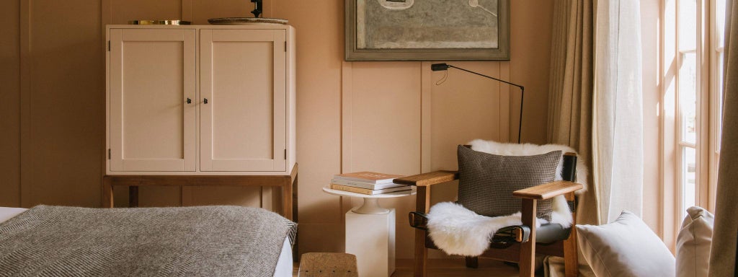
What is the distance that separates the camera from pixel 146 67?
305 cm

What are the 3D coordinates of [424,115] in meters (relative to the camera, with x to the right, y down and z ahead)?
(0.32, -0.13, 3.53)

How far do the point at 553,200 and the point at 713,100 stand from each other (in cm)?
92

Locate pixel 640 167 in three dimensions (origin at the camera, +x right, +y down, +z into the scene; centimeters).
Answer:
(116, 13, 258)

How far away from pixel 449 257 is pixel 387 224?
649 millimetres

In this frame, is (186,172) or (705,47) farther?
(186,172)

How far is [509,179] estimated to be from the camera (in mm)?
2834

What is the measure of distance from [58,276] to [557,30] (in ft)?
9.41

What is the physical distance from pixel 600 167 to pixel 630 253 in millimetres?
1382

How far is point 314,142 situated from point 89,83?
1.37m

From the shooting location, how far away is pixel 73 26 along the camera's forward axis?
3.52 meters

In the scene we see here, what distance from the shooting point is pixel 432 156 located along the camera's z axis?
3564mm

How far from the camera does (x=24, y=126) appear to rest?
356cm

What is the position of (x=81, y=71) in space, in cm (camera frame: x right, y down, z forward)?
(-169, -39, 354)

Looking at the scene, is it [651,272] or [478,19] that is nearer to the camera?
[651,272]

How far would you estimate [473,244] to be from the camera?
8.05 ft

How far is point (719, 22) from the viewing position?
2.09m

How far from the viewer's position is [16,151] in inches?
141

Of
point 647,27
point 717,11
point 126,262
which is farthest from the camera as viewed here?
point 647,27

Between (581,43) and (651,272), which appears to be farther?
(581,43)

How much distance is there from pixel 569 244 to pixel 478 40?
1262 mm

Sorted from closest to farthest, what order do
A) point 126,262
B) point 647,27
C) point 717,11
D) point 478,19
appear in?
1. point 126,262
2. point 717,11
3. point 647,27
4. point 478,19

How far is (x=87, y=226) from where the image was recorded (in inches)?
57.1
